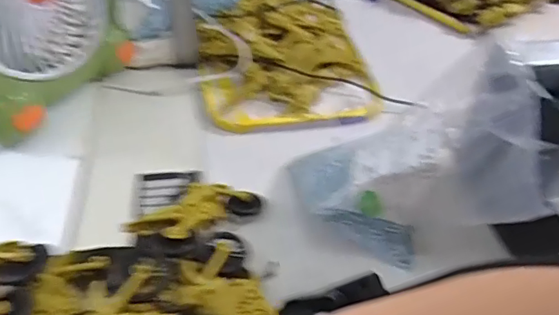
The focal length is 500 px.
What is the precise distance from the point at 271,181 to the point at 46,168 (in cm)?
21.5

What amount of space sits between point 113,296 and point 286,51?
345 millimetres

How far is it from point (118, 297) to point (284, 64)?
1.097 ft

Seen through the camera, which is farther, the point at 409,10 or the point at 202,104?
the point at 409,10

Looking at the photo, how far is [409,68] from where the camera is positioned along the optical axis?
79.1 cm

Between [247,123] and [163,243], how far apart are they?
189 millimetres

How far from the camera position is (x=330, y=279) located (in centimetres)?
43.7

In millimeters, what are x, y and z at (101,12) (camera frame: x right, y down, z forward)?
(-198, -162, 572)

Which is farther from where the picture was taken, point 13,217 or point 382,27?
point 382,27

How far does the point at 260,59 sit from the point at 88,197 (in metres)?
0.246

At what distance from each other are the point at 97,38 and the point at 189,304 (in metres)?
0.351

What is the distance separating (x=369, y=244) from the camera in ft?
1.378

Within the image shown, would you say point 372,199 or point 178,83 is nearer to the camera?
point 372,199

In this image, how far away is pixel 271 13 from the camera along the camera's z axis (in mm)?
630

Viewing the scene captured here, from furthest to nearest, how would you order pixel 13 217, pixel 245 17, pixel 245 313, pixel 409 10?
pixel 409 10, pixel 245 17, pixel 13 217, pixel 245 313

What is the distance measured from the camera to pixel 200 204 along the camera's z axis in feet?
1.397

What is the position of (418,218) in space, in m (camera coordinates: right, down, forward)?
(0.119, 0.052, 0.426)

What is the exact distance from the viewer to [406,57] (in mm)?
786

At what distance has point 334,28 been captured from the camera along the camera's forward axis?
65.9cm

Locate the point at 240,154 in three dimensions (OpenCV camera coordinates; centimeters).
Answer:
(-3.8, -0.3, 51.5)

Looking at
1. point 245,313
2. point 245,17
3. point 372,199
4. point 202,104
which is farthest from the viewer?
point 245,17

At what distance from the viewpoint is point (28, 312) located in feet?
1.171

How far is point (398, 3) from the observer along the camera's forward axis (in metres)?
0.761
